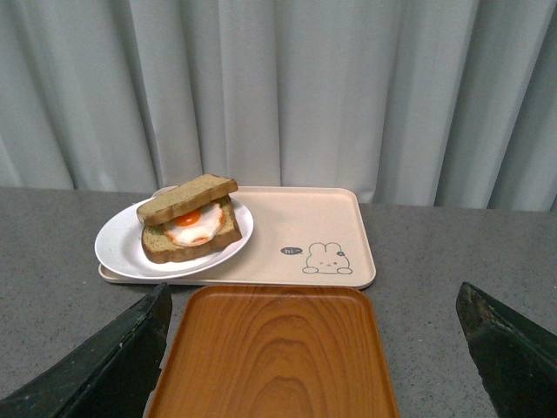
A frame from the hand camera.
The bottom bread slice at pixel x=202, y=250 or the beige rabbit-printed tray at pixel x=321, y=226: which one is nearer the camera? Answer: the bottom bread slice
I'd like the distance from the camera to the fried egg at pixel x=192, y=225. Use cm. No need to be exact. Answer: ~50 cm
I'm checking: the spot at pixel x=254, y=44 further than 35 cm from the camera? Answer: yep
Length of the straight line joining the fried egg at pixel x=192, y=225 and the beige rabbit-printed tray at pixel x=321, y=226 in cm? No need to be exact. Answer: ~21 cm
